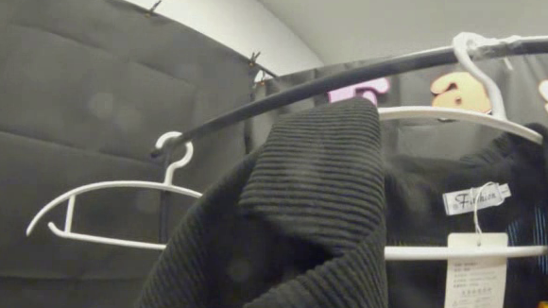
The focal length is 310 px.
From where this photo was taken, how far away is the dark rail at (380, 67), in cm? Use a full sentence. The dark rail at (380, 67) lies at roughly 26.5 cm from the camera.
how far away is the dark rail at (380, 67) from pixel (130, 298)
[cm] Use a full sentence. The straight-line distance between pixel (130, 298) and the dark rail at (380, 67) is 87.0 cm.
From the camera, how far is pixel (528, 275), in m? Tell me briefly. The camera sees pixel (528, 275) at a depth of 0.138 m.
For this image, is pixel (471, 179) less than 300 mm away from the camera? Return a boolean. True
